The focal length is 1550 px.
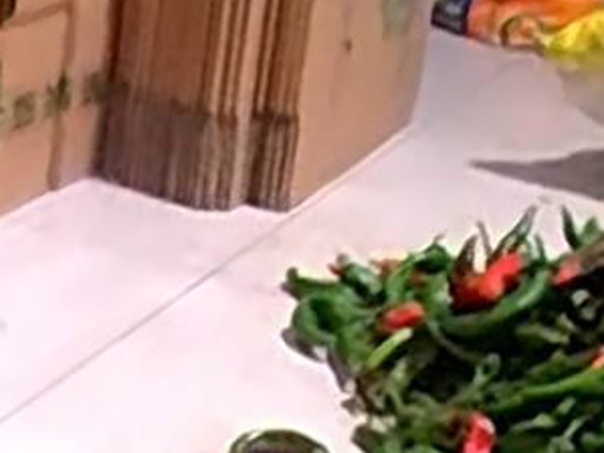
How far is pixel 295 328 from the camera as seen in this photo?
119.9cm

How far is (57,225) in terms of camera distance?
4.402 ft

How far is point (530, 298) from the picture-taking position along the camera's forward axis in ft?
3.54

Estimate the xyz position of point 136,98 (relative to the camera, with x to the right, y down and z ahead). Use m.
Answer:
(-0.154, -0.119, 1.434)

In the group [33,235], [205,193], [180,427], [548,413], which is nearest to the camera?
[548,413]

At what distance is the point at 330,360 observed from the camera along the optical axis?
3.764ft

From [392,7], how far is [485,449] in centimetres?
86.6

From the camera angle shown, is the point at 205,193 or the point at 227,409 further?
the point at 205,193

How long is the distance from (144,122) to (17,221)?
173mm

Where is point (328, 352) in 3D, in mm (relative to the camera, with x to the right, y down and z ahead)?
(19, 93, 1156)

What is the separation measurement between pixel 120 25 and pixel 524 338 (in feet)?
1.76

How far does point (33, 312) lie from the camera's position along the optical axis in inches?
46.75

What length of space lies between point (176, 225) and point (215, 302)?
177 mm

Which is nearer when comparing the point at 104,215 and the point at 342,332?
the point at 342,332

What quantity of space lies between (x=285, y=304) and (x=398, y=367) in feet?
0.55

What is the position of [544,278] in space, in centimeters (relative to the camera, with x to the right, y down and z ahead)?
(16.3, 3.5, 107.6)

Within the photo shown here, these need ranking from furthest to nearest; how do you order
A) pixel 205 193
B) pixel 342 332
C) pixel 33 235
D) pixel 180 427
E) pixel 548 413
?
pixel 205 193
pixel 33 235
pixel 342 332
pixel 180 427
pixel 548 413

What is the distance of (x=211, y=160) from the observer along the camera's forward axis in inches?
56.66

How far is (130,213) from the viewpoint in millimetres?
1393

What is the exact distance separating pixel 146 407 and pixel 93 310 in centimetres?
18.0

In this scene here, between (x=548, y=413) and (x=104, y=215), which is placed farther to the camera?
(x=104, y=215)

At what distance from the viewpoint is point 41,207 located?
4.456ft

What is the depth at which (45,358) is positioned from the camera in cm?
111.6
